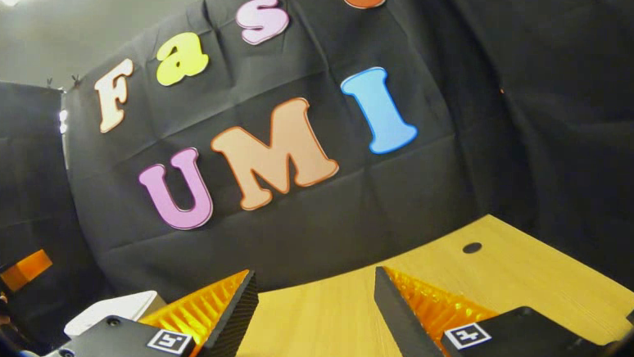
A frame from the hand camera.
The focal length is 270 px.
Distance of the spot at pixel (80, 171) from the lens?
Its depth is about 104.3 centimetres.
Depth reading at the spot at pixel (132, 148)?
Roughly 104.1 centimetres.
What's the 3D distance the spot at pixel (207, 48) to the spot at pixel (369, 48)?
Just about 72.8 centimetres.
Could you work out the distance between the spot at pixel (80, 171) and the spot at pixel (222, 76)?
99.3 centimetres or so.
